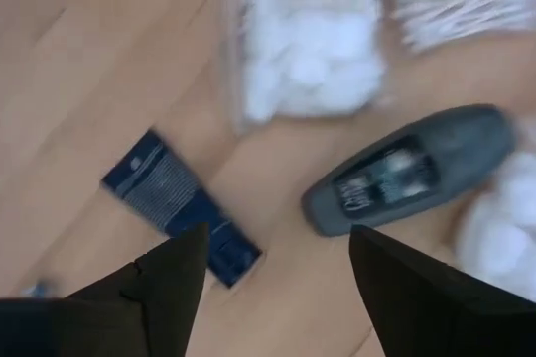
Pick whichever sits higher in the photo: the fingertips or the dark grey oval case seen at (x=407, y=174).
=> the dark grey oval case seen at (x=407, y=174)
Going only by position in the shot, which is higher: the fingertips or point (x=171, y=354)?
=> the fingertips
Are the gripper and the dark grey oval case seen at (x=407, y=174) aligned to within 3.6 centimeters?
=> nope
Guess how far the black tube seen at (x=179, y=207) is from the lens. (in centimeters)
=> 17.8 centimeters
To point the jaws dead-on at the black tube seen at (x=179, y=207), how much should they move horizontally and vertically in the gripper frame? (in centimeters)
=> left: 5.3 centimeters, down: 2.1 centimeters
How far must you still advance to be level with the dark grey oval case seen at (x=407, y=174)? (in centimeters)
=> 5.6 centimeters
